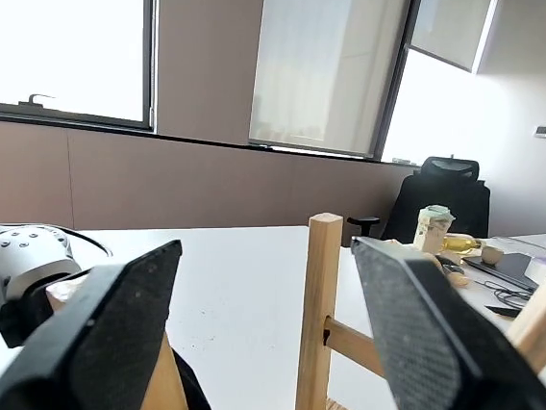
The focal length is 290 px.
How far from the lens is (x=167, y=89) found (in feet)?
3.896

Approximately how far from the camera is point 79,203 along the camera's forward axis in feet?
3.635

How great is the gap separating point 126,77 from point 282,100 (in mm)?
737

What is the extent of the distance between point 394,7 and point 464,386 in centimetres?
225.3

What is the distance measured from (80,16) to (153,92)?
0.314 metres

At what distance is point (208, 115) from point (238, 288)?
95.8 centimetres

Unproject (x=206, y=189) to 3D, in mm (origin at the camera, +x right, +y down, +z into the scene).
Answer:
(-307, -71, 1352)

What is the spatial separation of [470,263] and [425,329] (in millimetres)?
937

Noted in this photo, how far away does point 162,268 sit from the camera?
0.091 metres

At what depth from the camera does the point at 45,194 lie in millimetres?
1048

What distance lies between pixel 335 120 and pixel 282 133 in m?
0.395

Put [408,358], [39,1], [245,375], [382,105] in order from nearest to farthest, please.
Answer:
1. [408,358]
2. [245,375]
3. [39,1]
4. [382,105]

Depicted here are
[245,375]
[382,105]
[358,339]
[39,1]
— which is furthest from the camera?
[382,105]

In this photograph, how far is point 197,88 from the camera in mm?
1244

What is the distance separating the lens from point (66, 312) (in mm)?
62

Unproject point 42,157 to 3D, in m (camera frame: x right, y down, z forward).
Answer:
(-0.787, -0.161, 1.023)

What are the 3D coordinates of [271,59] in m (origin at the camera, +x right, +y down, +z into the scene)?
(-0.006, -0.705, 1.488)

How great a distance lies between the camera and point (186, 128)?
4.157 ft

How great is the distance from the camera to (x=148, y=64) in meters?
1.186

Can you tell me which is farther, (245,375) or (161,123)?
(161,123)

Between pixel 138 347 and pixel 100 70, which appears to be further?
pixel 100 70

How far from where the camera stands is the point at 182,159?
127.2 cm

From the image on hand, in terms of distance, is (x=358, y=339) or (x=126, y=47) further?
(x=126, y=47)
